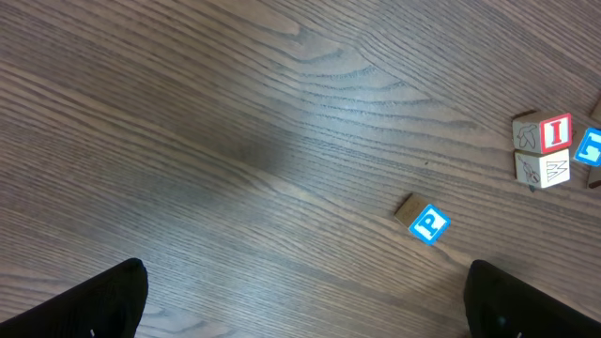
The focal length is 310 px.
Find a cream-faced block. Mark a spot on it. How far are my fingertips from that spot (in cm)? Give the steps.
Where the fingertips would meet: pixel (298, 277), depth ~ 9.5 cm
Cream-faced block: pixel (541, 169), depth ~ 27.3 cm
Forward = object depth - fingertip depth = 27.3 - 9.5 = 17.8 cm
Right of the fingertips ~ 21.8 cm
Down from the fingertips ~ -3.4 cm
Distance = sqrt(forward**2 + right**2 + down**2) = sqrt(17.8**2 + 21.8**2 + (-3.4)**2) = 28.3 cm
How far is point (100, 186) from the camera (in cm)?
25.3
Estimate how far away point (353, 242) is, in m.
0.299
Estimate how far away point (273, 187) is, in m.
0.274
